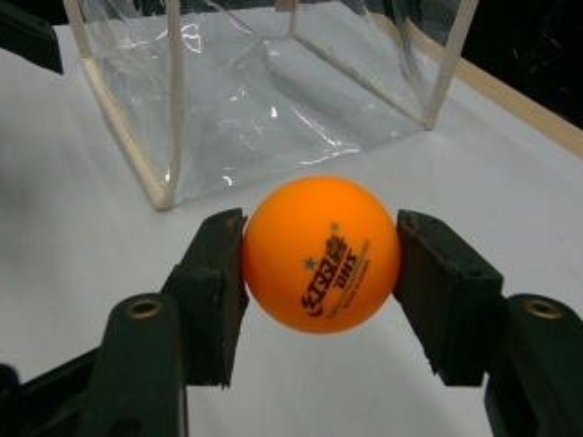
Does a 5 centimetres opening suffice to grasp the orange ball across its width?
Yes.
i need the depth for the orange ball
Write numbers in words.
Seven centimetres.
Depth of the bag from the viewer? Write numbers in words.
Thirty-five centimetres.
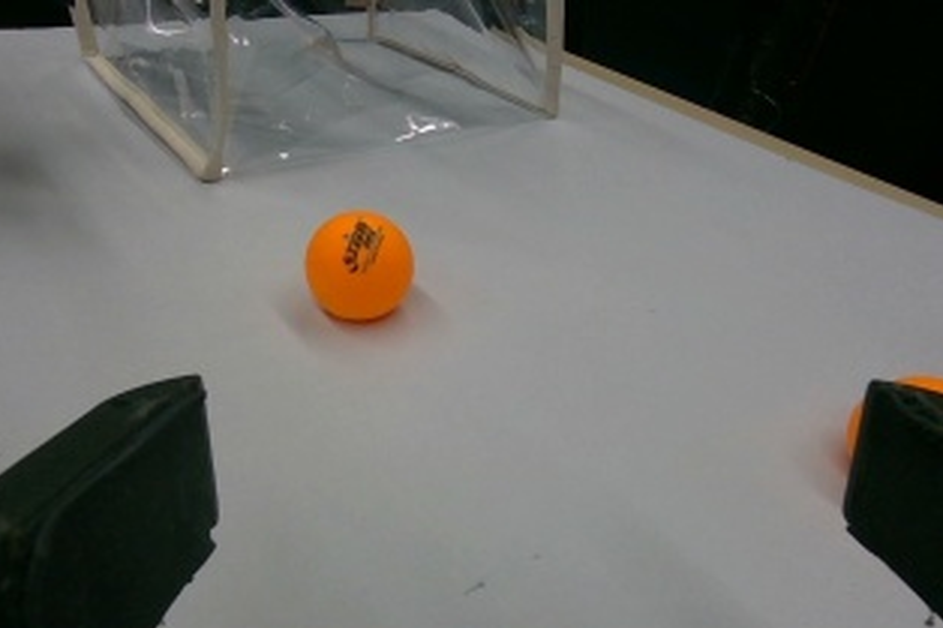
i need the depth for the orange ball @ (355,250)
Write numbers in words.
Twenty-three centimetres.
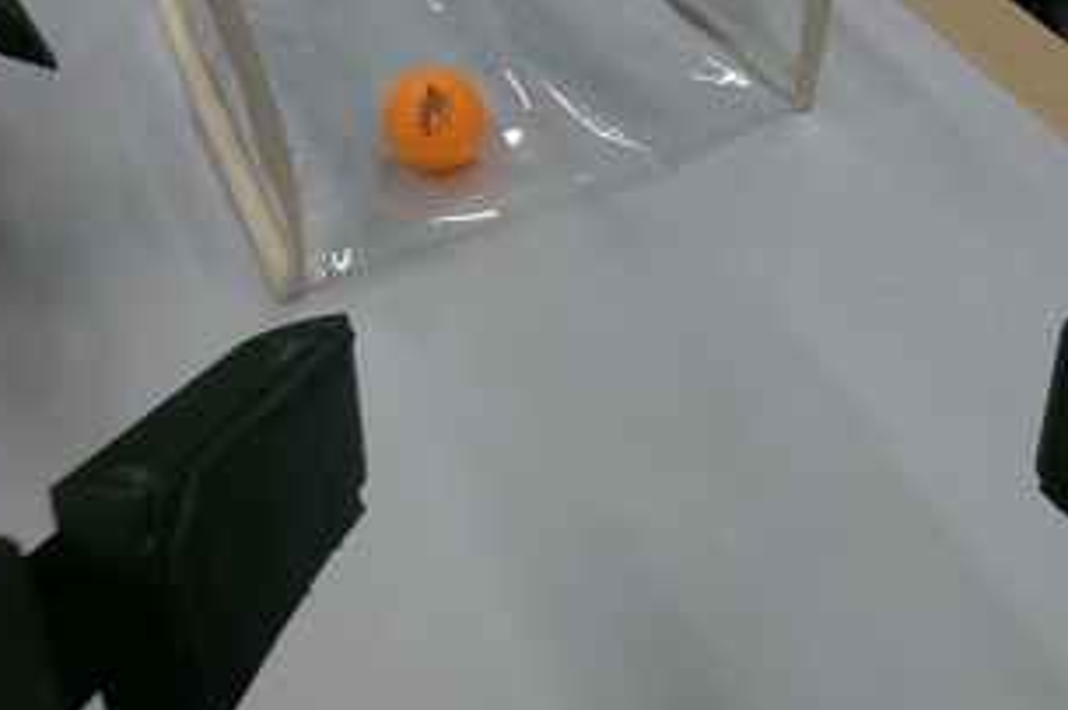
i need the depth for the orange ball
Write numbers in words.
Twenty-nine centimetres.
